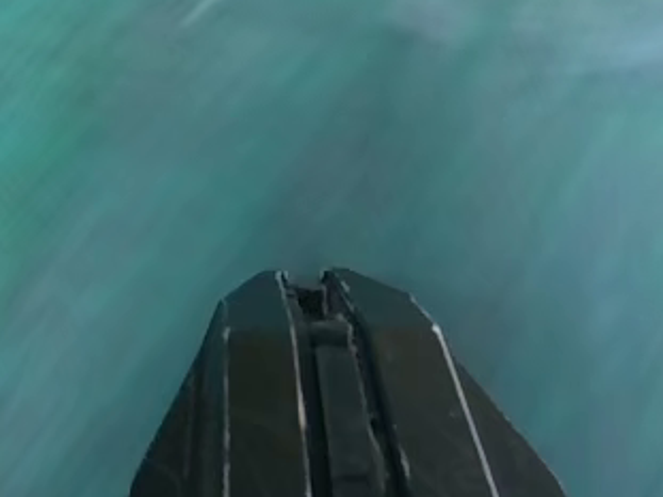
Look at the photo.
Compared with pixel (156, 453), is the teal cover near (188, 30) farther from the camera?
yes
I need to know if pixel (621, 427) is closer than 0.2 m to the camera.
yes
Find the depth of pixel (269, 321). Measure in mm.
about 77 mm
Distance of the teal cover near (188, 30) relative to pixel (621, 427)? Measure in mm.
about 74 mm
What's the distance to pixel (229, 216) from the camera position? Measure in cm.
about 10.5 cm
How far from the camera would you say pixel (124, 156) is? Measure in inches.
about 4.2 in
